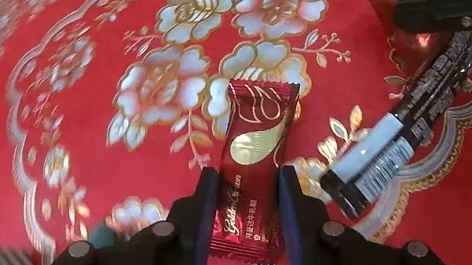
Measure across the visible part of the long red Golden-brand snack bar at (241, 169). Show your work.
True size: about 2.5 cm
Opposite edges: (219, 167), (276, 173)
Apparent size = sqrt((276 - 219)^2 + (173 - 167)^2) = 57 px
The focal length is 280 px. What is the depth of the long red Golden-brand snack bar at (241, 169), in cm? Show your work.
Depth = focal length * true size / apparent size = 280 * 2.5 / 57 = 12.3 cm
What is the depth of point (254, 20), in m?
0.170
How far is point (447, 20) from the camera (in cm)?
9.1
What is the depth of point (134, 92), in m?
0.163
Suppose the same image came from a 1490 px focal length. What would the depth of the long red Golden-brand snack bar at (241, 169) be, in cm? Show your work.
Depth = focal length * true size / apparent size = 1490 * 2.5 / 57 = 65.4 cm
